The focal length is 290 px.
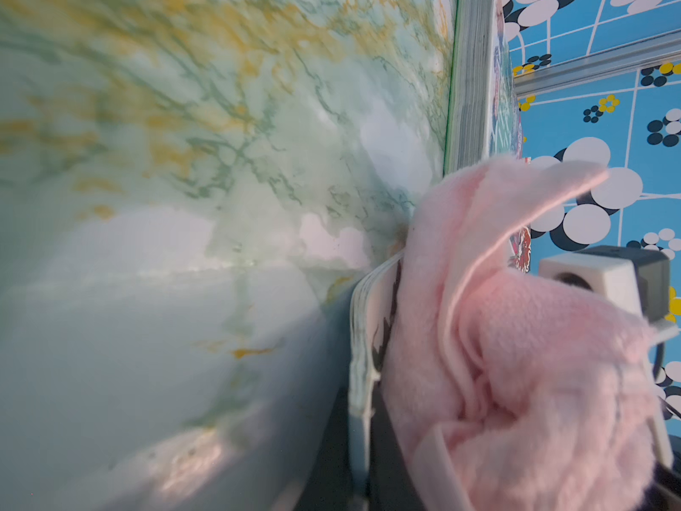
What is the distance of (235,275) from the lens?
7.2 centimetres

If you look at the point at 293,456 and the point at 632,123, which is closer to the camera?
the point at 293,456

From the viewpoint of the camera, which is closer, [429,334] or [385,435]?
[385,435]

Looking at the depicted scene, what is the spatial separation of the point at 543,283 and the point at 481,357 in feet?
0.10

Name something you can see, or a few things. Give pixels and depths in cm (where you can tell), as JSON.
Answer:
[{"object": "book", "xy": [362, 336]}, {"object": "cloth", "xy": [527, 354], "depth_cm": 8.2}]

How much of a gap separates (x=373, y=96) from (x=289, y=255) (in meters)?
0.08

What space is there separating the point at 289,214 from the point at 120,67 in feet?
0.15

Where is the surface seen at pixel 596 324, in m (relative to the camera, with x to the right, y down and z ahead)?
(0.072, 0.018, 0.078)

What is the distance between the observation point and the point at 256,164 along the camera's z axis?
0.08 meters

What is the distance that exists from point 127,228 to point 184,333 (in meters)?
0.02

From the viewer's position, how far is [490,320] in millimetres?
89

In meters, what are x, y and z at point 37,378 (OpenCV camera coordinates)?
(-0.046, 0.017, 0.047)

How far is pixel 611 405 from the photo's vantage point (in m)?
0.07

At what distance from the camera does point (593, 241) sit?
57.0 cm

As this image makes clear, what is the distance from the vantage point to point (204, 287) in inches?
2.60

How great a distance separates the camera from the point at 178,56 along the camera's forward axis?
6.0cm

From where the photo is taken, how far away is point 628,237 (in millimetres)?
538
